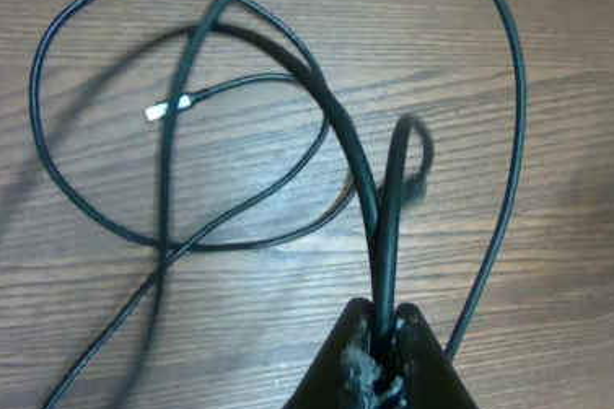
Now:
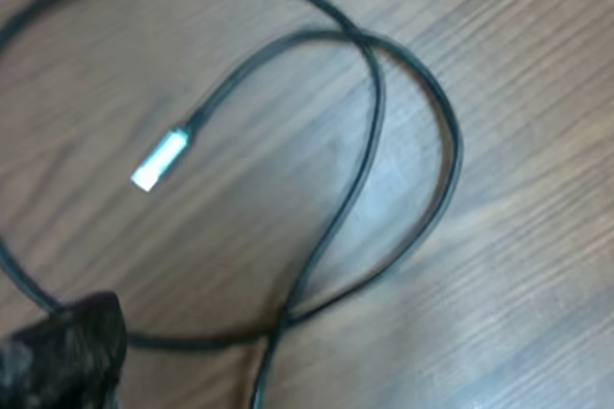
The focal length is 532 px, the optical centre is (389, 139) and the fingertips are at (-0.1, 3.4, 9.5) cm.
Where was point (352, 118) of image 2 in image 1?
[297, 141]
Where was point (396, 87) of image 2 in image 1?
[332, 137]
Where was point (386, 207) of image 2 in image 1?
[290, 207]
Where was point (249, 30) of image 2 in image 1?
[261, 57]
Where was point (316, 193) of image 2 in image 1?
[251, 176]
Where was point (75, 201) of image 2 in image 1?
[100, 104]
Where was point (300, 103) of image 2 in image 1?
[269, 116]
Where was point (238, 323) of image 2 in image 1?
[159, 233]
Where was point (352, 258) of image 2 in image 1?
[252, 228]
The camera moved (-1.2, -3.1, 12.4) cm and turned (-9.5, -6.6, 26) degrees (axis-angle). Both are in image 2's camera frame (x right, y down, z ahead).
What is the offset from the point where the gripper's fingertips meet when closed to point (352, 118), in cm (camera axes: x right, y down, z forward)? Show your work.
Same point in image 1: (297, 141)
Lens distortion: small
Corrected for the turn = (297, 141) rotated by (9.5, 6.6, -26) degrees = (347, 82)
Disparity in y = 82 − 118 = -36 px
Pixels from centre = 82 − 139 = -57 px
Depth = (focal length × move down − pixels from centre × move ahead) ÷ disparity = (532 × (-3.1) − (-57) × 12.4) ÷ (-36) = (-1649.2 − (-706.8)) ÷ (-36) = -942.4 ÷ (-36) = 26.2 cm
Right of the camera = (x − centre x) × depth ÷ focal length = (352 − 389) × 26.2 ÷ 532 = -1.8 cm
Down from the camera = (y − centre y) × depth ÷ focal length = (118 − 139) × 26.2 ÷ 532 = -1.0 cm
Offset = (right, down, depth) − fingertips = (-1.8, -1.0, 26.2) − (-0.1, 3.4, 9.5) = (-1.7, -4.4, 16.7) cm
Between the fingers? no
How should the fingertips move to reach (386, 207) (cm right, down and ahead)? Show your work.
Same point in image 1: (290, 207)
Lens distortion: small
Corrected for the turn = (290, 207) rotated by (9.5, 6.6, -26) degrees = (371, 143)
Disparity in y = 143 − 207 = -64 px
Pixels from centre = 143 − 139 = 4 px
Depth = (focal length × move down − pixels from centre × move ahead) ÷ disparity = (532 × (-3.1) − 4 × 12.4) ÷ (-64) = (-1649.2 − 49.6) ÷ (-64) = -1698.8 ÷ (-64) = 26.5 cm
Right of the camera = (x − centre x) × depth ÷ focal length = (386 − 389) × 26.5 ÷ 532 = -0.1 cm
Down from the camera = (y − centre y) × depth ÷ focal length = (207 − 139) × 26.5 ÷ 532 = 3.4 cm
Offset = (right, down, depth) − fingertips = (-0.1, 3.4, 26.5) − (-0.1, 3.4, 9.5) = (0.0, 0.0, 17.0) cm
Between the fingers? no
